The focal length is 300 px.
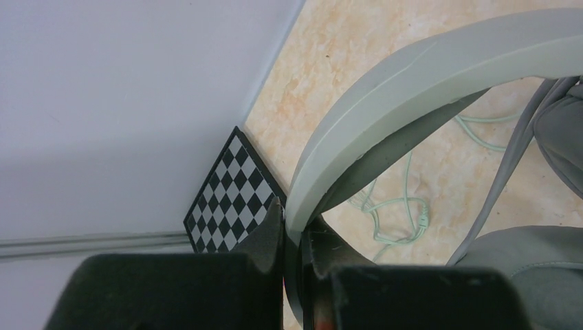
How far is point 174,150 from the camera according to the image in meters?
0.65

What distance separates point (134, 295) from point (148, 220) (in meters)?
0.78

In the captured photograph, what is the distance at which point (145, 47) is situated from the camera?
50.5 cm

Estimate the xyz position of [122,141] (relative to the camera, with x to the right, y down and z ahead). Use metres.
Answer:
(-0.341, -0.045, 0.579)

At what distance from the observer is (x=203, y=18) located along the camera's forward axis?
529 mm

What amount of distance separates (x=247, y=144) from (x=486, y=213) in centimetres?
44.4

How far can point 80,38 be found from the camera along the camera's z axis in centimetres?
45.1

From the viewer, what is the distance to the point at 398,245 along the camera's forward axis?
0.40 meters

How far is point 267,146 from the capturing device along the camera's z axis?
611 millimetres

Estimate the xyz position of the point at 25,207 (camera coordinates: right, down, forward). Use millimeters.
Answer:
(-506, 80, 549)

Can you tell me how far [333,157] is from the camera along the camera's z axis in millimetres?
89

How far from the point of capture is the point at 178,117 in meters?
0.61

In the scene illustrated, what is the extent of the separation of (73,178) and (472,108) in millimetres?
683

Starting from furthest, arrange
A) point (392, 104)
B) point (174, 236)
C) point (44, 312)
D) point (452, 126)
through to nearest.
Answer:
point (174, 236), point (44, 312), point (452, 126), point (392, 104)

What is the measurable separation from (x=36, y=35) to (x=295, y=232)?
21.04 inches

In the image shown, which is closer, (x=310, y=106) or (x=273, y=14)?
(x=310, y=106)

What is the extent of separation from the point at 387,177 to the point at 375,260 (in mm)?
120

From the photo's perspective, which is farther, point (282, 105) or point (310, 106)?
point (282, 105)

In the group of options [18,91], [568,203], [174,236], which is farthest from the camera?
[174,236]

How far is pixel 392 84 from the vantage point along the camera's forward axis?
0.279ft

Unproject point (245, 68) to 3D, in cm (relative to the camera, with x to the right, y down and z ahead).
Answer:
(-10.8, -20.6, 63.2)

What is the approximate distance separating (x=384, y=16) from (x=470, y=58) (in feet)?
1.45

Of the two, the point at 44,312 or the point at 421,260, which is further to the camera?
the point at 44,312
